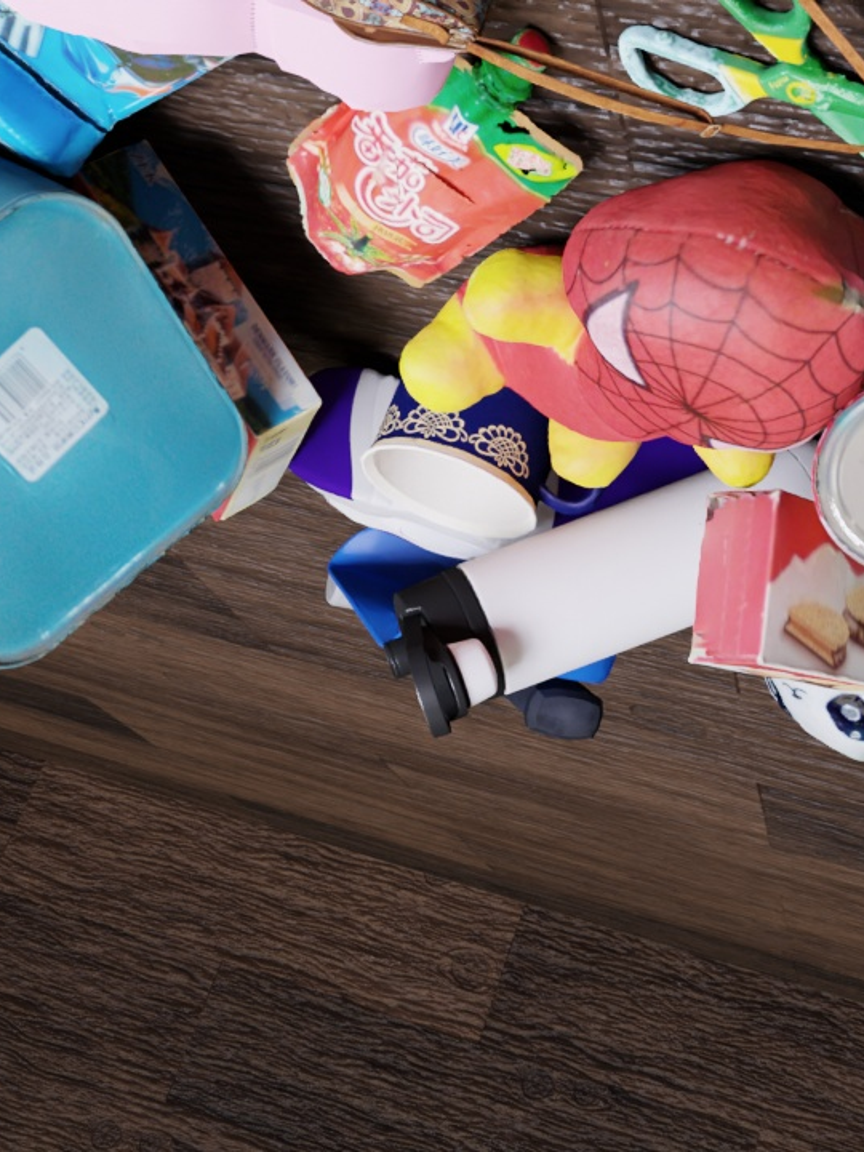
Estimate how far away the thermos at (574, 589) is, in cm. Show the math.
Edges: (395, 671), (813, 490)
Real span across the view ≈ 20.9 cm
Apparent span = sqrt((813 - 395)^2 + (671 - 490)^2) = 456 px
Focal length ≈ 1470 px
Distance = focal length * real span / apparent span = 1470 * 20.9 / 456 = 67.4 cm
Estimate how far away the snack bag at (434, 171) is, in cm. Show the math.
Edges: (308, 240), (532, 89)
Real span across the view ≈ 10.4 cm
Apparent span = sqrt((532 - 308)^2 + (240 - 89)^2) = 270 px
Distance = focal length * real span / apparent span = 1470 * 10.4 / 270 = 56.6 cm
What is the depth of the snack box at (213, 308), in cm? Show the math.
Edges: (134, 143), (275, 488)
Real span across the view ≈ 18.0 cm
Apparent span = sqrt((275 - 134)^2 + (488 - 143)^2) = 373 px
Distance = focal length * real span / apparent span = 1470 * 18.0 / 373 = 70.9 cm
